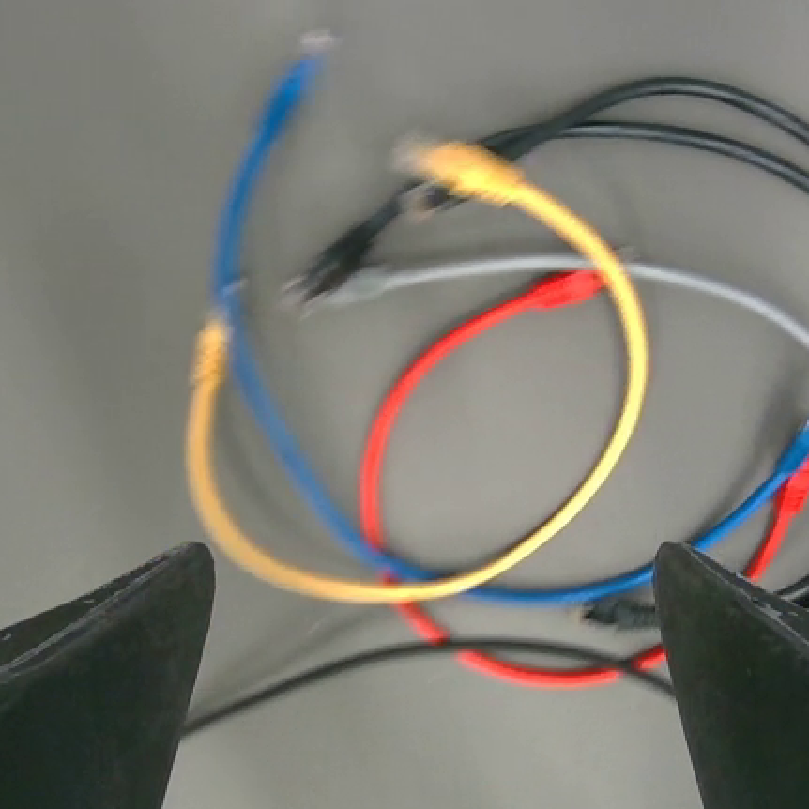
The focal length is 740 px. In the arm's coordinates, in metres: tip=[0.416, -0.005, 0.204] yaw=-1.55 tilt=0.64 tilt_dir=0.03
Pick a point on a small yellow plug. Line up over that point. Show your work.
Small yellow plug: at (470, 169)
Spot straight below the gripper: (440, 402)
Error right in the picture ≈ 0.011 m
Error up in the picture ≈ 0.096 m
Picture right, in the arm's axes = (cos(yaw), sin(yaw)) = (cos(-1.55), sin(-1.55)) = (0.021, -1.000)
Picture up, in the arm's axes = (-sin(yaw), cos(yaw)) = (1.000, 0.021)
Move = error right * picture right + error up * picture up = 0.011 * (0.021, -1.000) + 0.096 * (1.000, 0.021) = (0.096, -0.009) m
New position = tip + move = (0.416, -0.005) + (0.096, -0.009) = (0.512, -0.014) m
Length of the move = sqrt(0.096^2 + (-0.009)^2) = 0.096 m
Lined up before the move (within 0.02 m)? 0.096 >= 0.02, so no
